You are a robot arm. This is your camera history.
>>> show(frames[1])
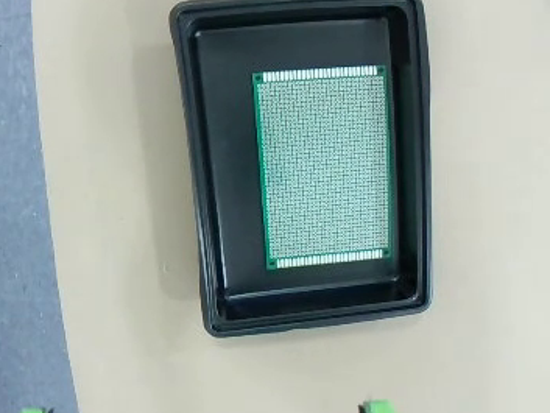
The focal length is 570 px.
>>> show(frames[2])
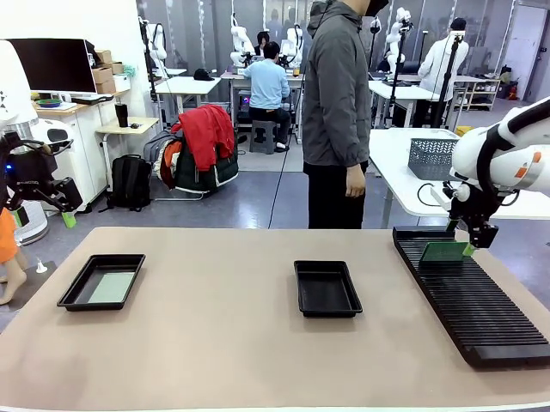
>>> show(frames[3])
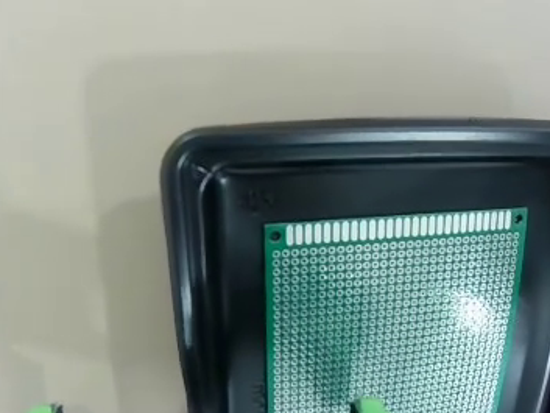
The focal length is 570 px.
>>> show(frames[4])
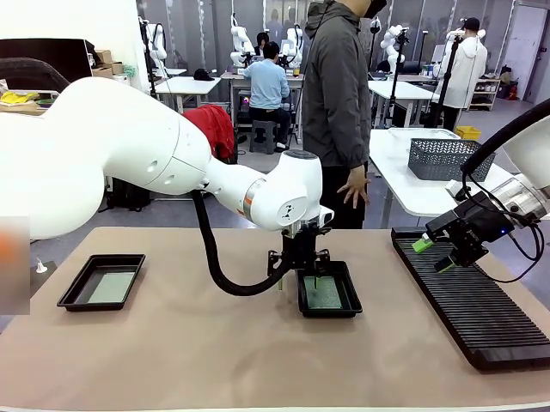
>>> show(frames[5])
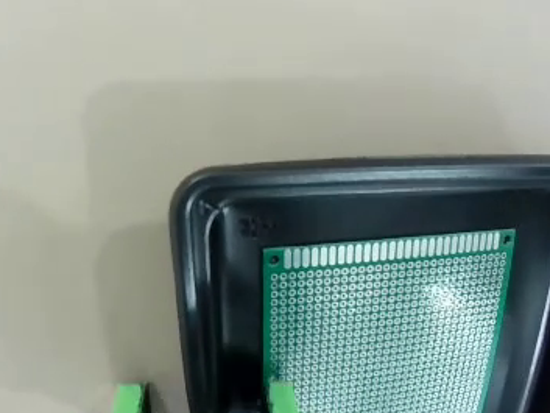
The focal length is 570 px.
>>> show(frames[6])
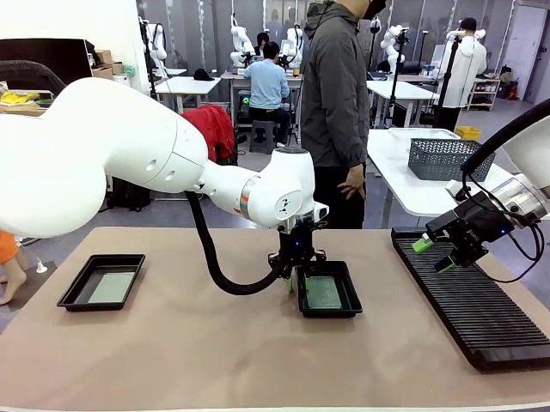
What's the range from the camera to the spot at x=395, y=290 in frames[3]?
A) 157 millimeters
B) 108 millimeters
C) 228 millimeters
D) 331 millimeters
A
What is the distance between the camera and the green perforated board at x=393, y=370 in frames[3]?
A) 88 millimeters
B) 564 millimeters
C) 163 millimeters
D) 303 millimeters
C
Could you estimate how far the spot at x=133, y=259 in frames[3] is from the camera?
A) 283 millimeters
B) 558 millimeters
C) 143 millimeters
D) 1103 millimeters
C
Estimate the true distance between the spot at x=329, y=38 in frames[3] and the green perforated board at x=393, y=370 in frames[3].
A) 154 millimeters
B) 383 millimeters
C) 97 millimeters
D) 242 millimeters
C
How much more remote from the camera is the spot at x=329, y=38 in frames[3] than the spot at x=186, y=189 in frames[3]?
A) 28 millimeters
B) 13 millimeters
A
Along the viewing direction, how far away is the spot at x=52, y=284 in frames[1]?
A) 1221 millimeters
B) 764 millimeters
A
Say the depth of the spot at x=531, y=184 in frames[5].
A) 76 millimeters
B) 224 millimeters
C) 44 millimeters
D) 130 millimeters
D
